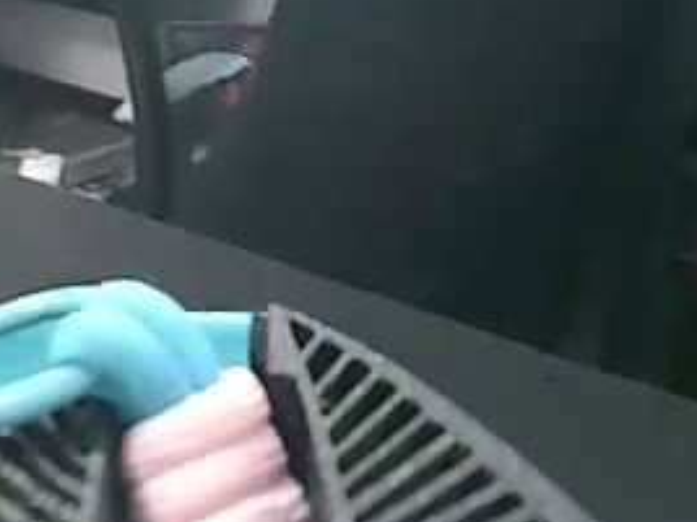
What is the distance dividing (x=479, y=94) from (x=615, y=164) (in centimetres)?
9.3

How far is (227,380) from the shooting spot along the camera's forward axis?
123 mm

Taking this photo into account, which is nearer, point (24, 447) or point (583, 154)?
point (24, 447)

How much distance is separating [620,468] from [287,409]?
0.345 m

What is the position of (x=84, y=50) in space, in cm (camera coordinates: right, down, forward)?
(-58.8, -46.7, 257.7)

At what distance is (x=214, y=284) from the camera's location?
1.832ft

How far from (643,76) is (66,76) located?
6.919ft

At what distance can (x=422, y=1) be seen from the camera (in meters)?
0.697

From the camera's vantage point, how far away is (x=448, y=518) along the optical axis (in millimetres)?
102

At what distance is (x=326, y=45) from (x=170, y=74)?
0.541ft

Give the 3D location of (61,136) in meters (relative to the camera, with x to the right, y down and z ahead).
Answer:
(-0.591, -0.255, 2.396)

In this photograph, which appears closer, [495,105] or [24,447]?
[24,447]

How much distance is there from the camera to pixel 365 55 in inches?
28.51

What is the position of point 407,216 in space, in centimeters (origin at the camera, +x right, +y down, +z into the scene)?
(3.7, -2.8, 75.5)

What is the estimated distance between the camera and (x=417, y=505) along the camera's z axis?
0.340ft

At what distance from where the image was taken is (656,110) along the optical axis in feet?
2.319

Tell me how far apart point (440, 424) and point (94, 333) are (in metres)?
0.035

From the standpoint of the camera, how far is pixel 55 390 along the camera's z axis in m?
0.113

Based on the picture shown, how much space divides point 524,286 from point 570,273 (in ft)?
0.100

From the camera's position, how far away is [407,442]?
0.365 ft
